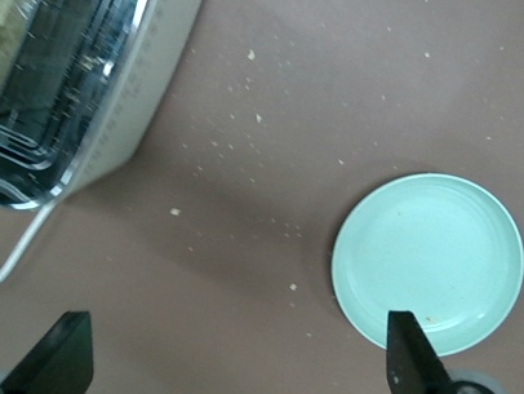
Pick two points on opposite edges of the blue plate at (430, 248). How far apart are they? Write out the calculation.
Physical size ~ 19.9 cm
Opposite edges: (334, 250), (521, 275)
Apparent size = sqrt((521 - 334)**2 + (275 - 250)**2) = 189 px
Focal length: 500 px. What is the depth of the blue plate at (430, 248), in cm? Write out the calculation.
Distance = focal length * physical size / apparent size = 500 * 19.9 / 189 = 52.6 cm
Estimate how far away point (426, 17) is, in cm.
51.2
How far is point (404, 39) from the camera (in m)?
0.515
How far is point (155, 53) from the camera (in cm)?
40.6
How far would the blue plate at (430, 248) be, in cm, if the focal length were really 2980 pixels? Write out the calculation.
Distance = focal length * physical size / apparent size = 2980 * 19.9 / 189 = 313.8 cm
